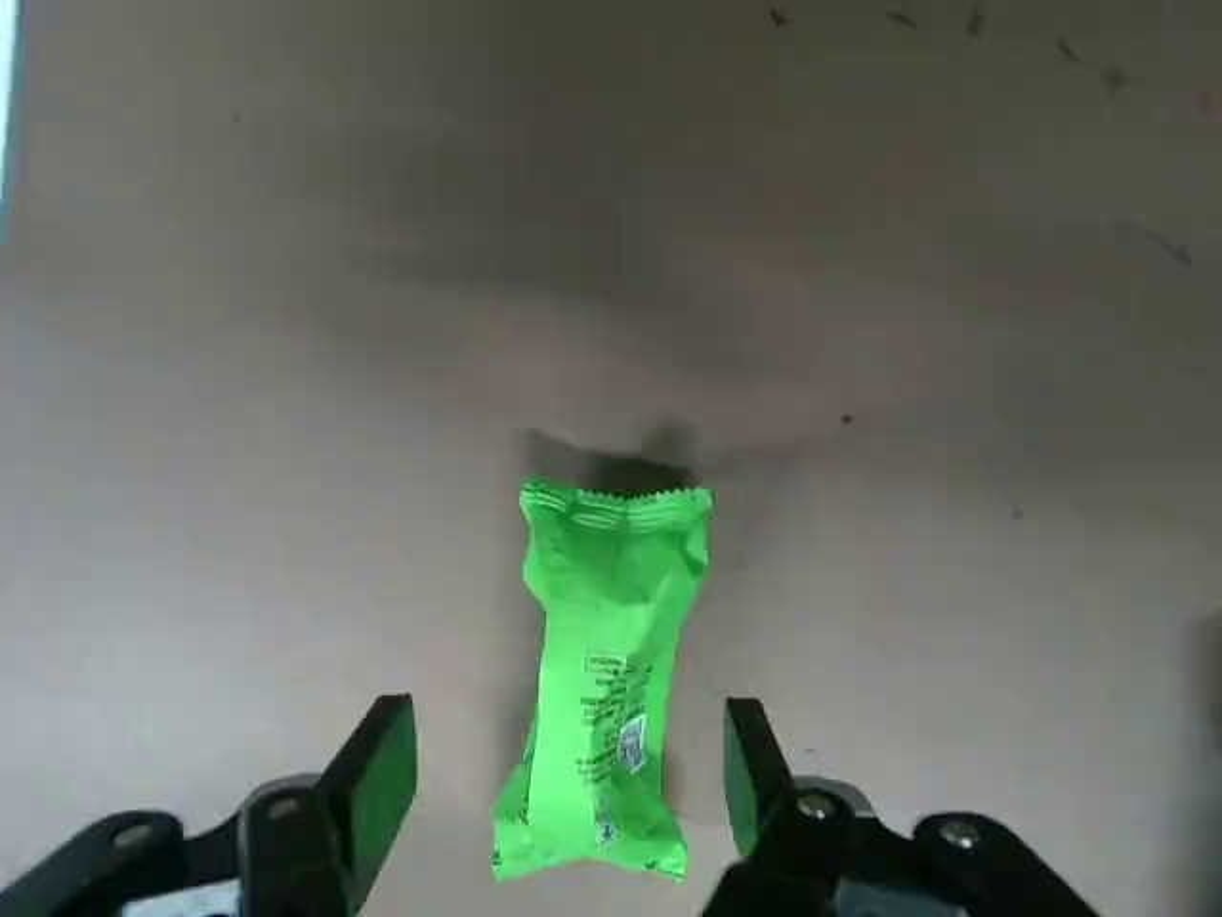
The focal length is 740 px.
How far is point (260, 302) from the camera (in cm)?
24.8
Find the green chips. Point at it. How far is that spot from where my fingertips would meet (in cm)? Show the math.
Where the fingertips would meet: pixel (573, 721), depth ≈ 15.6 cm
Green chips: pixel (602, 679), depth ≈ 18.6 cm
Ahead = object depth - fingertip depth = 18.6 - 15.6 = 3.0 cm
Right of the fingertips ≈ 0.6 cm
Down from the fingertips ≈ 0.0 cm
Total distance = √(ahead² + right² + down²) = √(3.0² + 0.6² + 0.0²) = 3.1 cm
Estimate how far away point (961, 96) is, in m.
0.211
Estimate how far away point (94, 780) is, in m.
0.269
